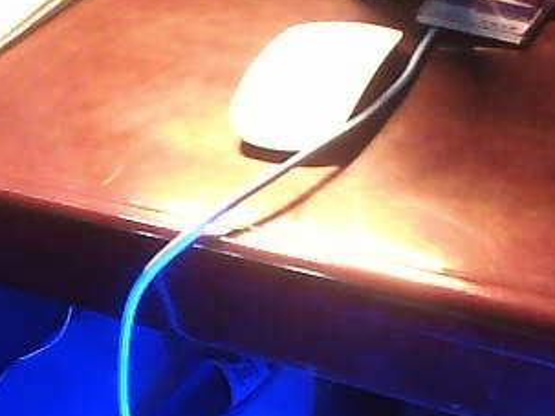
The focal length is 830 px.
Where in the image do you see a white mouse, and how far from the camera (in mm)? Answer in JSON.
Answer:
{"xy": [314, 85], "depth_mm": 391}

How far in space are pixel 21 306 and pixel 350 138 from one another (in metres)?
1.171

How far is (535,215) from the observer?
1.033 ft

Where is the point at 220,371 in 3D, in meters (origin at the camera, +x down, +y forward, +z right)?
(0.249, 1.253, -0.087)

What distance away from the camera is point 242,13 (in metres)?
0.488

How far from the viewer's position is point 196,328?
364mm

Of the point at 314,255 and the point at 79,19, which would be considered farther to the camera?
the point at 79,19

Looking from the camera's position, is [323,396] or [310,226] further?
[323,396]

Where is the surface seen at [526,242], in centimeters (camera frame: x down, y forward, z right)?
(1.3, 30.4, 9.2)

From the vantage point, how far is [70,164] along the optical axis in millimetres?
383

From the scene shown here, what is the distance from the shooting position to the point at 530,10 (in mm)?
434

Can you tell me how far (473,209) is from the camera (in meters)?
0.322

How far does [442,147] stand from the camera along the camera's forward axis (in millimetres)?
358

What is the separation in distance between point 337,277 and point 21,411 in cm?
118.1

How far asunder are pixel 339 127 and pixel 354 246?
6.8 cm

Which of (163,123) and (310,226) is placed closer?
(310,226)

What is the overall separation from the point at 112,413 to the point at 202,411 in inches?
7.00

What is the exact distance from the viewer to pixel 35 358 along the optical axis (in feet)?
4.759
